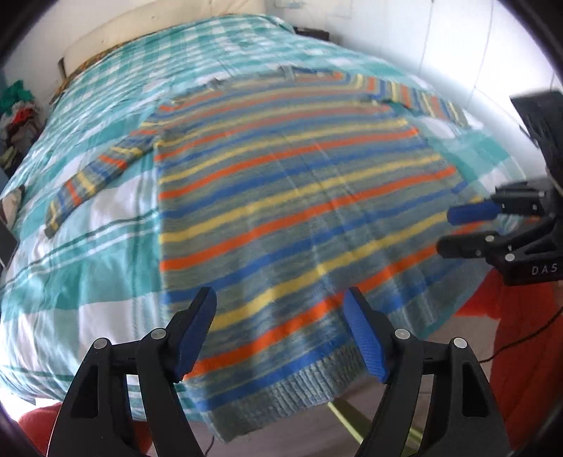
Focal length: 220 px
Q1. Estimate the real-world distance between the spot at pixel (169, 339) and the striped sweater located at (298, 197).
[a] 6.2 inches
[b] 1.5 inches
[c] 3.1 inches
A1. a

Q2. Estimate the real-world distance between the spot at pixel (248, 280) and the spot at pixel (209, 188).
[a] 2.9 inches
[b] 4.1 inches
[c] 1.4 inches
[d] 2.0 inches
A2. b

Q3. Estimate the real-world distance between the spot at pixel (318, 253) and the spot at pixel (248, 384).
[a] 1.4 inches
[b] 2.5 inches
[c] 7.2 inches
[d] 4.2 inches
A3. d

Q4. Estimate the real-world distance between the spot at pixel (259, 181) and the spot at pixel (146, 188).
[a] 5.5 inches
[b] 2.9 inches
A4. a

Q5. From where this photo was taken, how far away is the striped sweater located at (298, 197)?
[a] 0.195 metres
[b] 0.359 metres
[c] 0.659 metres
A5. a

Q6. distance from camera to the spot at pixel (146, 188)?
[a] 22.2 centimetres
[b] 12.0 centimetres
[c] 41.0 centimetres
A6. a

